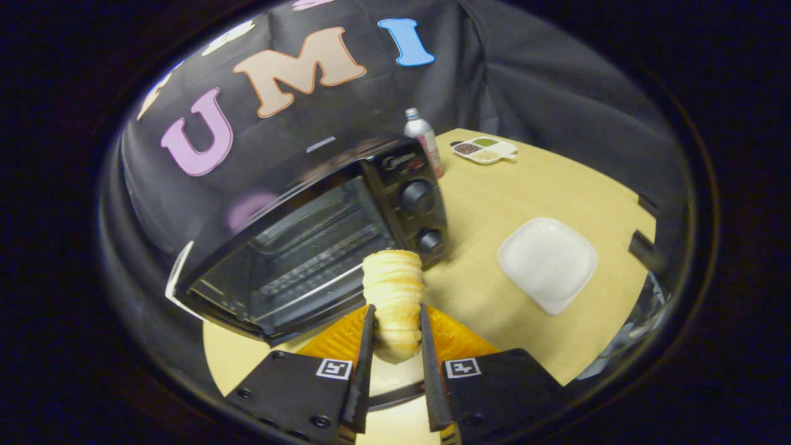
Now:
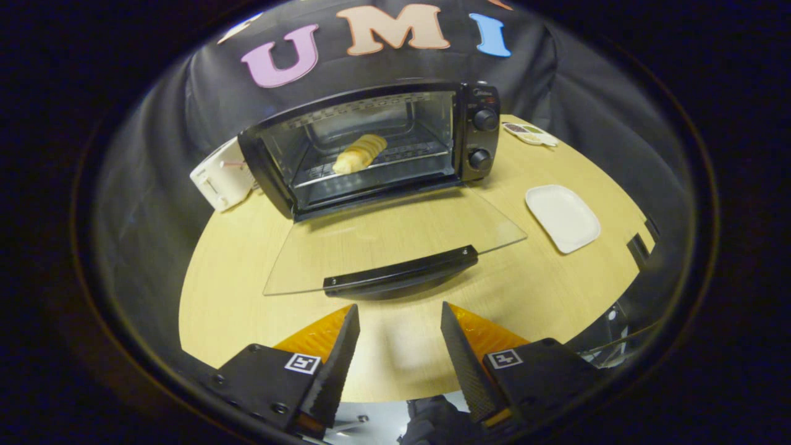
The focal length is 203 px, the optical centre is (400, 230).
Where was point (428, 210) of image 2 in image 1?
hidden
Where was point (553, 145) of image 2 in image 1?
[513, 155]
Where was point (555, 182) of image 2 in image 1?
[530, 211]
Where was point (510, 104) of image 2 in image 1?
[453, 118]
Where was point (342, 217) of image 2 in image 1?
[310, 336]
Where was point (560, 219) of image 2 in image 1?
[547, 267]
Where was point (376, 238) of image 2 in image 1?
hidden
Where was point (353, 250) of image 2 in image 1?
hidden
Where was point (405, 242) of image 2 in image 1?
hidden
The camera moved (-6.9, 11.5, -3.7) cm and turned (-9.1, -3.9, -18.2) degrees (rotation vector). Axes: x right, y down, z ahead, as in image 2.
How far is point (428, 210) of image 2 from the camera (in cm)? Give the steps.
Same point in image 1: hidden, so can't triangulate
Depth ≈ 30.8 cm
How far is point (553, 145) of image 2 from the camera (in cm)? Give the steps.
Same point in image 1: (513, 155)
Lens distortion: too large to triangulate
Depth ≈ 42.6 cm
